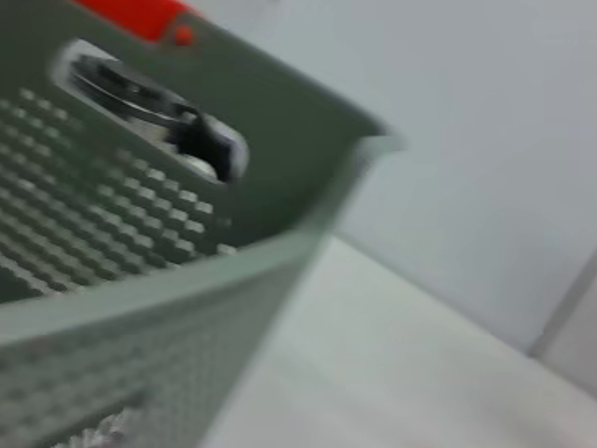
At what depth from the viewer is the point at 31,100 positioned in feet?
1.569

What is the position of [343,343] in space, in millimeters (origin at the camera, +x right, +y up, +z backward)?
(32, -87, -727)

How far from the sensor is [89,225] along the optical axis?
476mm

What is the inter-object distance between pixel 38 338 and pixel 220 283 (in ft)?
0.247

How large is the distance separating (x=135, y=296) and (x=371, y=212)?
74.2 centimetres

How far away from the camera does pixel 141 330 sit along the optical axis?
26.3 cm

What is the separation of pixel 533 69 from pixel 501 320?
228 mm

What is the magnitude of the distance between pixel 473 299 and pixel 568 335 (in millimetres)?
87

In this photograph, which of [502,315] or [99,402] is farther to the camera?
[502,315]

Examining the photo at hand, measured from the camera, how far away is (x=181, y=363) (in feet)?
1.010

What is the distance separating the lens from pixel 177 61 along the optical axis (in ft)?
1.486

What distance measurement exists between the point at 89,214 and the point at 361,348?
31.3cm

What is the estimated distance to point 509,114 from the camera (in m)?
0.914

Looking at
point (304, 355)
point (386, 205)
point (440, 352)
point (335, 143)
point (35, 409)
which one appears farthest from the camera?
point (386, 205)

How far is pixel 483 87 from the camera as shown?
920 mm

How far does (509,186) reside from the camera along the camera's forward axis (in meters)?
0.921

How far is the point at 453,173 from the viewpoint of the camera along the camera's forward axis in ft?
3.076

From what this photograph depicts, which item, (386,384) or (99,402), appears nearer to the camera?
(99,402)

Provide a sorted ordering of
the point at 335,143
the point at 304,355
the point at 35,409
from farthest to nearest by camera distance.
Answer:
the point at 304,355 > the point at 335,143 > the point at 35,409

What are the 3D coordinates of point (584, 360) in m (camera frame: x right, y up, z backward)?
(0.250, -0.120, -0.910)

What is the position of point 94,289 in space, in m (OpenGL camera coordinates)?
(-0.047, -0.015, -0.225)

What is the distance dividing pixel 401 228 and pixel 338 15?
0.212 m

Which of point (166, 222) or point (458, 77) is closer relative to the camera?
point (166, 222)
